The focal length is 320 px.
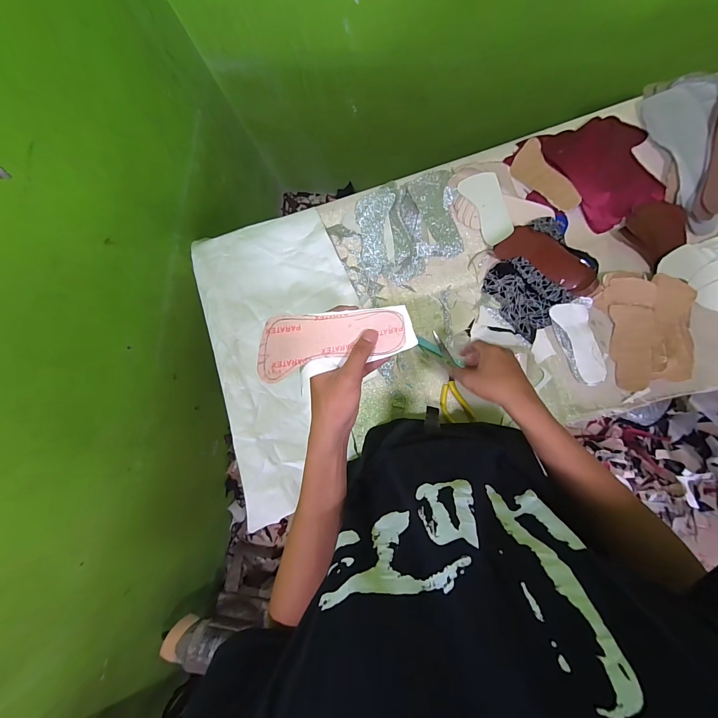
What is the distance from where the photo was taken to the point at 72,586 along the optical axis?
0.726 metres

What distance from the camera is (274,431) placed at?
703 mm

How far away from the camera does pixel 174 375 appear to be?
988 millimetres

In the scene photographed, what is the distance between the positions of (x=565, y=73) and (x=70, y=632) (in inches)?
78.21

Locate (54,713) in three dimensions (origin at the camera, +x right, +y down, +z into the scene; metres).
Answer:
(-0.677, 0.787, 0.712)

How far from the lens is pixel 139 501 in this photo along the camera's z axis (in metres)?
0.903

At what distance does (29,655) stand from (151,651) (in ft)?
1.440

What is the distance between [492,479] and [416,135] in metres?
1.328

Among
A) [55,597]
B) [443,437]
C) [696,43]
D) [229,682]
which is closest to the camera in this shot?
[229,682]

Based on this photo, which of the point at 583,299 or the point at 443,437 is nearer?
the point at 443,437

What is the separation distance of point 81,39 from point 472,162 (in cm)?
79.8

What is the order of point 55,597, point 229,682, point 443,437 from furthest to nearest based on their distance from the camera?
point 55,597 → point 443,437 → point 229,682

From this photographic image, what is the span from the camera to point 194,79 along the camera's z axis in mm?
895

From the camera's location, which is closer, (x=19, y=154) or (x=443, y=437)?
(x=443, y=437)

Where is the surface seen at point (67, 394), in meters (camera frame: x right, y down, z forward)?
(-0.610, 0.074, 0.672)

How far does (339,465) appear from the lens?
1.198 ft

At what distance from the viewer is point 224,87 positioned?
3.221 ft

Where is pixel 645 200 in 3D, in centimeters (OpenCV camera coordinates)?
(56.4, -31.1, 63.1)

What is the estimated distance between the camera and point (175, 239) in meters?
0.922

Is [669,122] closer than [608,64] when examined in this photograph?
Yes

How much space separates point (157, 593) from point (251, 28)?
164.5 cm

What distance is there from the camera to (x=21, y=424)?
1.960ft

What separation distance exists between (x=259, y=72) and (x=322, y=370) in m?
1.076
